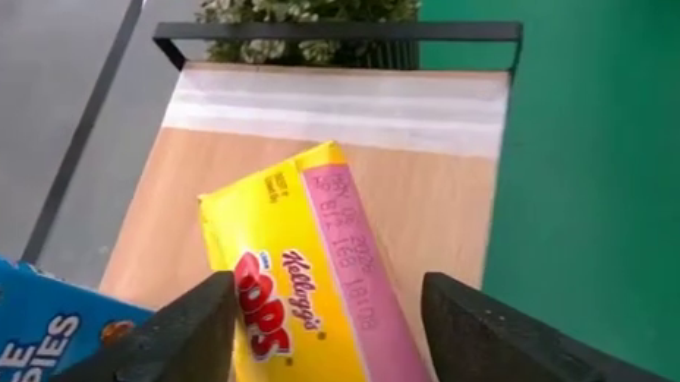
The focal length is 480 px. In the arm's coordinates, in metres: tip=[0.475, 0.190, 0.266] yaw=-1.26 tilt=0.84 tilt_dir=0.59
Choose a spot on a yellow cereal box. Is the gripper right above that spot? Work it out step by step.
Yellow cereal box: pixel (312, 300)
Spot straight below the gripper: (330, 291)
Offset right in the image: about -0.002 m
Offset up in the image: about -0.004 m
Image right, in the arm's axes = (cos(yaw), sin(yaw)) = (cos(-1.26), sin(-1.26)) = (0.306, -0.952)
Image up, in the arm's axes = (-sin(yaw), cos(yaw)) = (0.952, 0.306)
Move = offset right * image right + offset up * image up = -0.002 * (0.306, -0.952) + (-0.004) * (0.952, 0.306) = (-0.004, 0.001) m
Goal = tip + move = (0.475, 0.190) + (-0.004, 0.001) = (0.471, 0.191) m
Distance to move = sqrt((-0.004)^2 + 0.001^2) = 0.004 m
Lined up (within 0.02 m)? 0.004 < 0.02, so yes
